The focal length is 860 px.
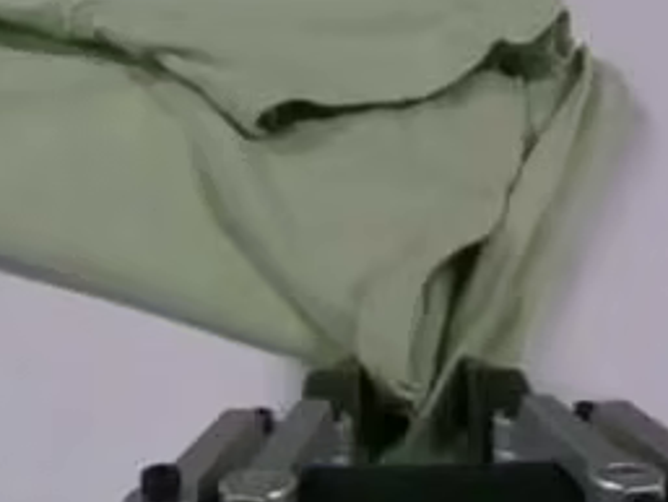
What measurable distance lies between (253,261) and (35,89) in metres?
0.121

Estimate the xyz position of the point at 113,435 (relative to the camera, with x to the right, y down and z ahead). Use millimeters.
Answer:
(-55, 46, 224)

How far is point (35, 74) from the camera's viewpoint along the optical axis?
13.08 inches

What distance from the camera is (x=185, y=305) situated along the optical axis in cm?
25.6

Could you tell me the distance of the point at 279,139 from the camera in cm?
31.3

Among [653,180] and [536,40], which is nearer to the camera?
[653,180]

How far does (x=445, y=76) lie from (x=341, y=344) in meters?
0.132

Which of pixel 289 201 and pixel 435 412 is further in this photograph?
pixel 289 201

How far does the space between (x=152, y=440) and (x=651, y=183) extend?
0.197 metres

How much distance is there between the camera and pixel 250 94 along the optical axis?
0.322 metres

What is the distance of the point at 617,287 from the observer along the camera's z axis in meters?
0.270

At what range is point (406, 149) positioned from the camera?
1.024 ft

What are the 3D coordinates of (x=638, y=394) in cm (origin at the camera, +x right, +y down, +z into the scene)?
(8.6, 4.0, 24.0)

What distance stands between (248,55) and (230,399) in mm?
160

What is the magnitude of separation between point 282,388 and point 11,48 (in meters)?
0.189

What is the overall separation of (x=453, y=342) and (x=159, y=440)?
3.70 inches

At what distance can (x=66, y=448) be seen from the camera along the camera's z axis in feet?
0.724

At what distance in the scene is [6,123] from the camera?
311mm

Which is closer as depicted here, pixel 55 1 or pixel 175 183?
pixel 175 183

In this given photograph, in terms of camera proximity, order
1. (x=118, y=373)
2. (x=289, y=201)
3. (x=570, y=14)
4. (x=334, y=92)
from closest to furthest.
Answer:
(x=118, y=373)
(x=289, y=201)
(x=334, y=92)
(x=570, y=14)

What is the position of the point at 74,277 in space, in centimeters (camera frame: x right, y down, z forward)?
(-7.7, 0.7, 26.3)

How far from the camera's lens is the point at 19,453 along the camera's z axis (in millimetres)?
219

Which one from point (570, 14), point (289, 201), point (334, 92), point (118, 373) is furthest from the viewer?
point (570, 14)
